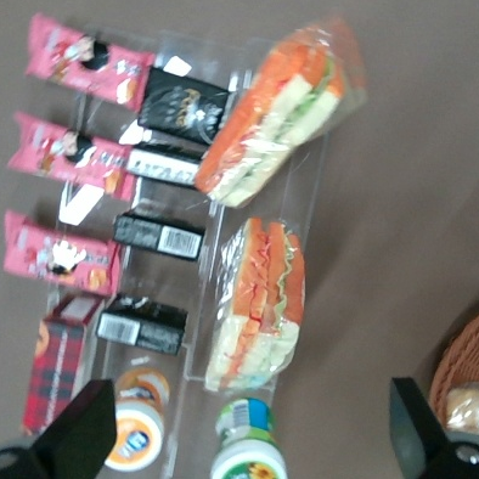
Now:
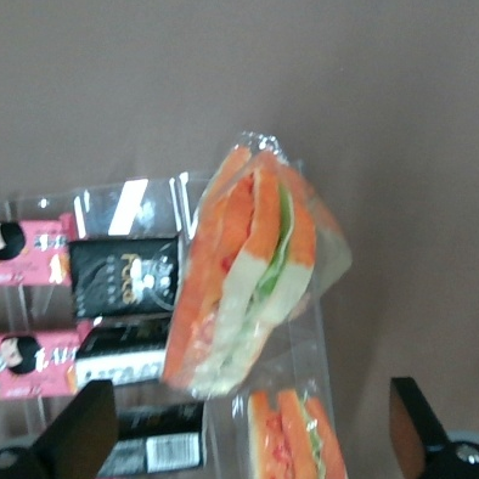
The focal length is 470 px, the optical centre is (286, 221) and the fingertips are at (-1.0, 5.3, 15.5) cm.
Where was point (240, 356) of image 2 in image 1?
[260, 170]
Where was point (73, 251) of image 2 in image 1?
[151, 73]
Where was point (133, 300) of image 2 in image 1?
[183, 125]
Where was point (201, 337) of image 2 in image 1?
[239, 145]
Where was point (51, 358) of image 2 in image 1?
[99, 158]
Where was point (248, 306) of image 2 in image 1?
[283, 124]
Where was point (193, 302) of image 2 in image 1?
[244, 114]
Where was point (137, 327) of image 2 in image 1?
[180, 147]
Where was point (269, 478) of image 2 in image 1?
[251, 261]
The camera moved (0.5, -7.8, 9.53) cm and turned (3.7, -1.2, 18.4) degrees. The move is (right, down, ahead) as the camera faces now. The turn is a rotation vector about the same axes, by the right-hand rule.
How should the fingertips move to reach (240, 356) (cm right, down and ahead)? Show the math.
Same point in image 1: (260, 170)
Lens distortion: small
With the camera's turn undone = (260, 170) rotated by (-3.7, 1.2, -18.4) degrees = (260, 209)
Shift in y = 209 - 356 = -147 px
Pixels from centre = 209 - 221 = -12 px
Depth = (focal length * move down - pixels from centre * move ahead) / shift = (470 * (-7.8) - (-12) * 9.53) / (-147) = (-3666 - (-114.36)) / (-147) = -3551.64 / (-147) = 24.2 cm
Right of the camera = (x - centre x) * depth / focal length = (240 - 286) * 24.2 / 470 = -2.4 cm
Down from the camera = (y - centre y) * depth / focal length = (356 - 221) * 24.2 / 470 = 7.0 cm
From the fingertips = (right, down, depth) - fingertips = (-2.4, 7.0, 24.2) - (-1.0, 5.3, 15.5) = (-1.4, 1.7, 8.7) cm
Between the fingers? no
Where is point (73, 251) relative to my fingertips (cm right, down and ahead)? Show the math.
Same point in image 1: (151, 73)
Lens distortion: small
With the camera's turn undone = (151, 73) rotated by (-3.7, 1.2, -18.4) degrees = (129, 153)
Shift in y = 153 - 251 = -98 px
Pixels from centre = 153 - 221 = -68 px
Depth = (focal length * move down - pixels from centre * move ahead) / shift = (470 * (-7.8) - (-68) * 9.53) / (-98) = (-3666 - (-648.04)) / (-98) = -3017.96 / (-98) = 30.8 cm
Right of the camera = (x - centre x) * depth / focal length = (73 - 286) * 30.8 / 470 = -14.0 cm
Down from the camera = (y - centre y) * depth / focal length = (251 - 221) * 30.8 / 470 = 2.0 cm
From the fingertips = (right, down, depth) - fingertips = (-14.0, 2.0, 30.8) - (-1.0, 5.3, 15.5) = (-13.0, -3.3, 15.3) cm
Between the fingers? no
